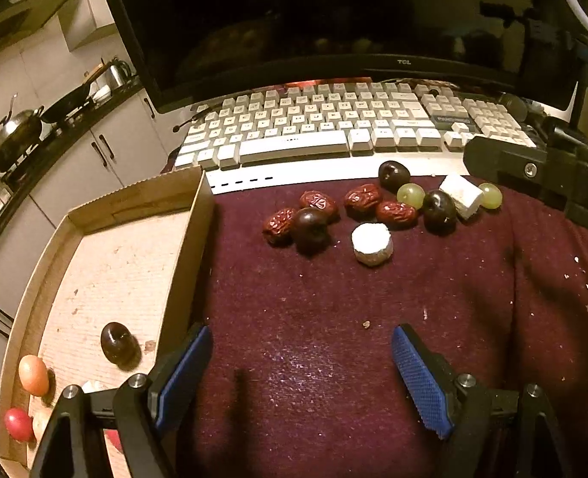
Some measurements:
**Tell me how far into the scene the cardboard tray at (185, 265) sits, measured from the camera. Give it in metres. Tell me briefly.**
In camera coordinates, the cardboard tray at (185, 265) has a depth of 0.156 m.

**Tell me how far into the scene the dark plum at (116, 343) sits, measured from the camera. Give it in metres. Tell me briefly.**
In camera coordinates, the dark plum at (116, 343) has a depth of 0.127 m.

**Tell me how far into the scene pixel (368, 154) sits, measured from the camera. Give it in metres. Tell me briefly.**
In camera coordinates, pixel (368, 154) has a depth of 0.240 m.

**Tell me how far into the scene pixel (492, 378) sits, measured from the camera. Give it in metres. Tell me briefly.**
In camera coordinates, pixel (492, 378) has a depth of 0.100 m.

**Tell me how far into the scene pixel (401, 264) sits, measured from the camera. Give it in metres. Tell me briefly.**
In camera coordinates, pixel (401, 264) has a depth of 0.161 m.

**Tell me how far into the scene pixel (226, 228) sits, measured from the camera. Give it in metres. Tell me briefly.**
In camera coordinates, pixel (226, 228) has a depth of 0.211 m.

